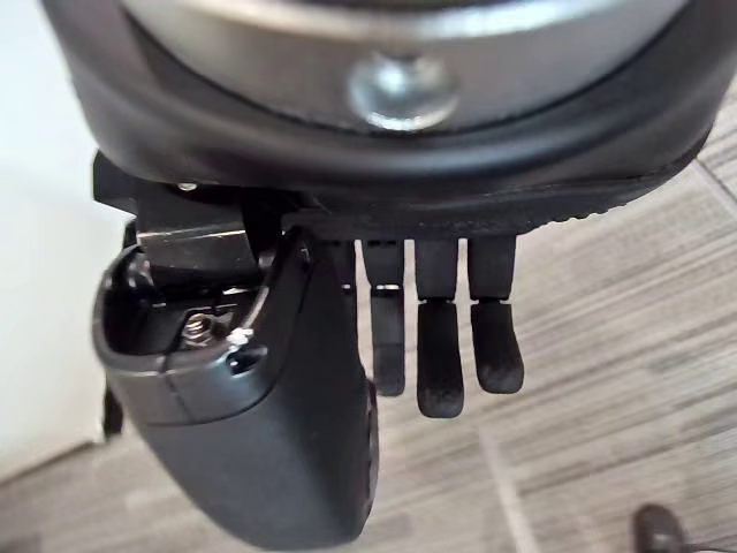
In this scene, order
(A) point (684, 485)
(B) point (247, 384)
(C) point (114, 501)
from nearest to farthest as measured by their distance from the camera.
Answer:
(B) point (247, 384), (A) point (684, 485), (C) point (114, 501)

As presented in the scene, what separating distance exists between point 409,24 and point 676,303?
628 mm

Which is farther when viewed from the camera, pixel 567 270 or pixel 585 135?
pixel 567 270

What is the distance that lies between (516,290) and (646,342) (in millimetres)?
191

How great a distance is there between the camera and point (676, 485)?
1.516 ft

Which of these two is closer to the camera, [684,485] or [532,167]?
[532,167]

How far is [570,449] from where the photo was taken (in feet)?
1.710

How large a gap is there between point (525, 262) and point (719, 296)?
25.5cm

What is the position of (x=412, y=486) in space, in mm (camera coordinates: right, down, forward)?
(64, 358, 610)

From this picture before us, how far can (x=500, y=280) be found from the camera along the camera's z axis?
12.9 centimetres

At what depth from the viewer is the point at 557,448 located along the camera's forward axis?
528 mm

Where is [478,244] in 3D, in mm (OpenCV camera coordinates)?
(35, -13, 120)

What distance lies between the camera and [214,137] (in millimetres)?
49

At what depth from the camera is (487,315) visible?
5.13 inches

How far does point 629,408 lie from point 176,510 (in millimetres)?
971

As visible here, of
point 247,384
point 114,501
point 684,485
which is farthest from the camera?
point 114,501

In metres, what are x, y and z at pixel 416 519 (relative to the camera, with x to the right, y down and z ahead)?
(0.068, 0.405, 0.597)

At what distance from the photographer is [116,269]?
0.197 ft

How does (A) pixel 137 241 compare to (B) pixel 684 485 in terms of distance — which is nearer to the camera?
(A) pixel 137 241

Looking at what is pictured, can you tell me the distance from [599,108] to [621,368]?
587 mm

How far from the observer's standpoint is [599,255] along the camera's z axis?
55.1 cm

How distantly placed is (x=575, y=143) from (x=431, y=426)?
24.78 inches

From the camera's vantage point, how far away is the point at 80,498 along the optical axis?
1003mm
